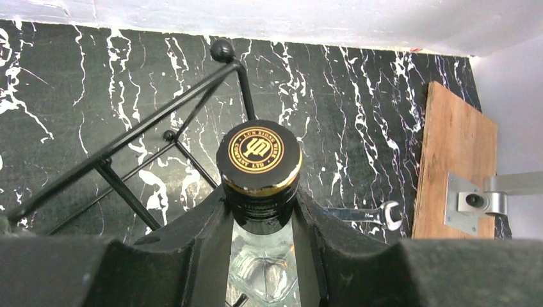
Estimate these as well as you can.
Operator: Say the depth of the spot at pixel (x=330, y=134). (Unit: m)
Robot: about 0.419 metres
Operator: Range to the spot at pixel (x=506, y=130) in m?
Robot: about 0.605 metres
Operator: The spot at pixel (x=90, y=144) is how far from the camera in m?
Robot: about 0.281 metres
